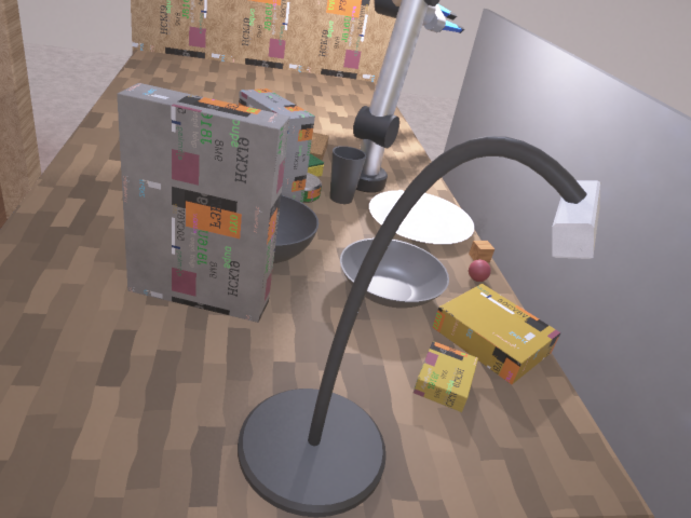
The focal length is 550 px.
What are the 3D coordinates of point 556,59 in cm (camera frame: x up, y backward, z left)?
(53.4, -148.5, -56.5)

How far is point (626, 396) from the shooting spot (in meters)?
1.14

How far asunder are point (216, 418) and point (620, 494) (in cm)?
48.8

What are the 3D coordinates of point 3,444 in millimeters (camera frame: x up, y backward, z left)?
(-194, -581, 358)

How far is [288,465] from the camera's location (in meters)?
0.60

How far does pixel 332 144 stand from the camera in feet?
4.77

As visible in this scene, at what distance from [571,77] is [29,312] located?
51.76 inches

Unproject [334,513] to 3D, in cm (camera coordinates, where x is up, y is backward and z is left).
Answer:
(-26.0, -56.8, 1.2)

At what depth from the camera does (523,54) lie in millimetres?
1668

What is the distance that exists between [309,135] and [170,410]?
1.841 feet

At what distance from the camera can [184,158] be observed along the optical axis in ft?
2.27

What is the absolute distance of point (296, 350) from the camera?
30.50 inches

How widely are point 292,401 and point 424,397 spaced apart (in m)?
0.18

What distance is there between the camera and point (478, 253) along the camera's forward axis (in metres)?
1.05

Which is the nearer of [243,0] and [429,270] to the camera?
[429,270]

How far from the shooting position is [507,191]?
1.70m

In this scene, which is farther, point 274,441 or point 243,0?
point 243,0

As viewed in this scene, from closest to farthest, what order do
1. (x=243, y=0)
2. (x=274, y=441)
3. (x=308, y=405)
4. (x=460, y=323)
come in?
(x=274, y=441) → (x=308, y=405) → (x=460, y=323) → (x=243, y=0)

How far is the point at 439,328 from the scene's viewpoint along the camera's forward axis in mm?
857

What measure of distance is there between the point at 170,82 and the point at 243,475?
1364 mm

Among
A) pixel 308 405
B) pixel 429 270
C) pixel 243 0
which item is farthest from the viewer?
pixel 243 0

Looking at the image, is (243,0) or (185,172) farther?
(243,0)

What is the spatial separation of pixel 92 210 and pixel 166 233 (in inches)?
12.47
